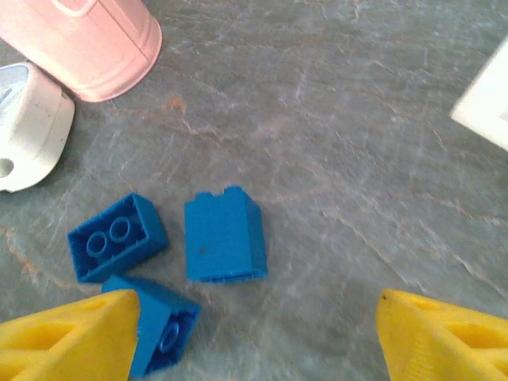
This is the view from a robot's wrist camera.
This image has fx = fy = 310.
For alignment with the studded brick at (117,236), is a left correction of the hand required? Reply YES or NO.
YES

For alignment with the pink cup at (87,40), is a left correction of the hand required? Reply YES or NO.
YES

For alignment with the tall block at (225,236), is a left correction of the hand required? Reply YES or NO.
YES

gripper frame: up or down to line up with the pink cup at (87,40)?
Up

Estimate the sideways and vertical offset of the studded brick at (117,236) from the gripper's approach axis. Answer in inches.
Left 3.1 in, down 1.1 in

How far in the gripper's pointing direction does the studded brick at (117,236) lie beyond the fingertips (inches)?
About 3.0 in

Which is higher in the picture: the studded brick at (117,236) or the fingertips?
The studded brick at (117,236)

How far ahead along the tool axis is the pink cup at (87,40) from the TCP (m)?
About 0.150 m

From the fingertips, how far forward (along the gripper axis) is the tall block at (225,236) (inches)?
About 2.0 in

